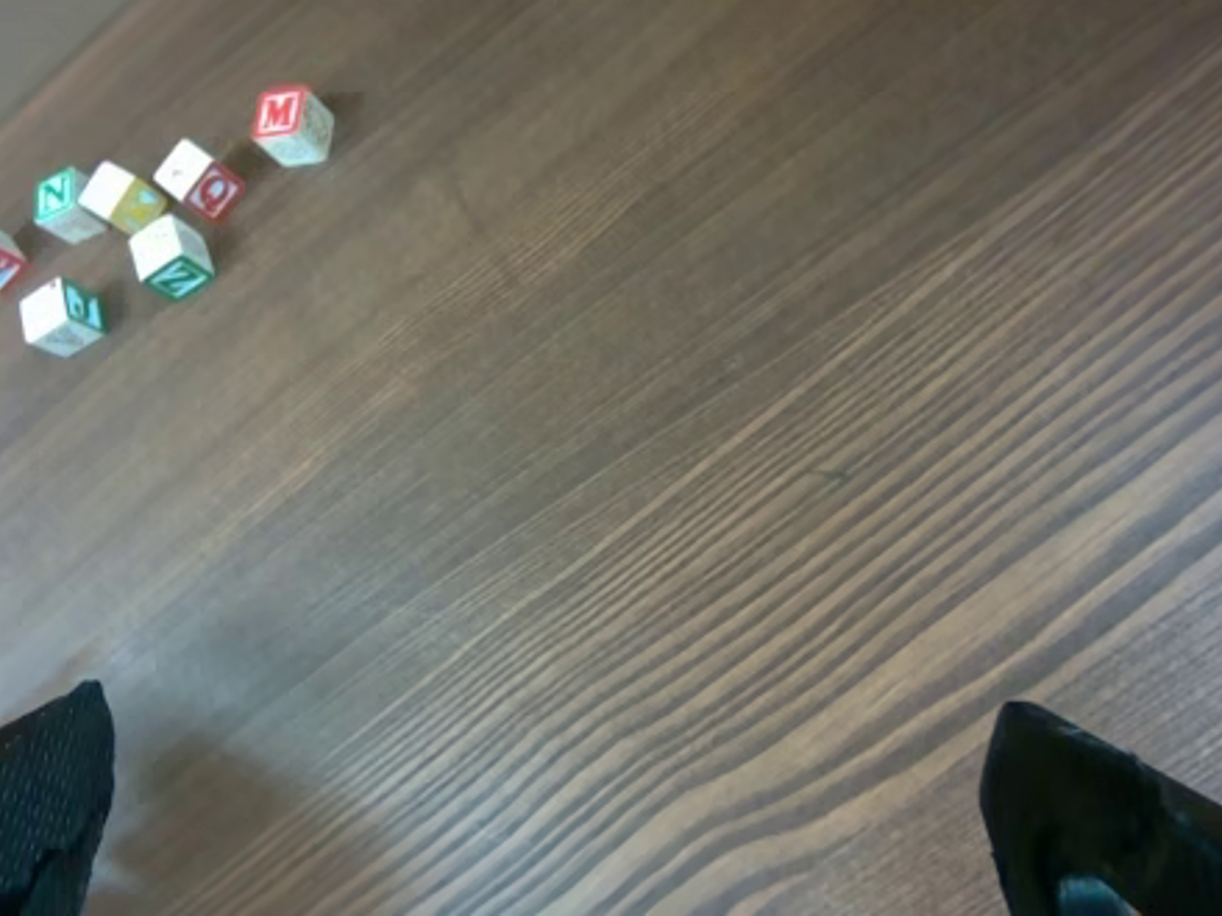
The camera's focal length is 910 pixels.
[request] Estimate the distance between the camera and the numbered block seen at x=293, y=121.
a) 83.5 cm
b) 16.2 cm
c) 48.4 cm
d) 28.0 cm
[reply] c
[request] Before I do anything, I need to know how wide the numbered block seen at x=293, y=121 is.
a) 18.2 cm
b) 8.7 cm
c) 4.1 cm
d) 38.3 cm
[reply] c
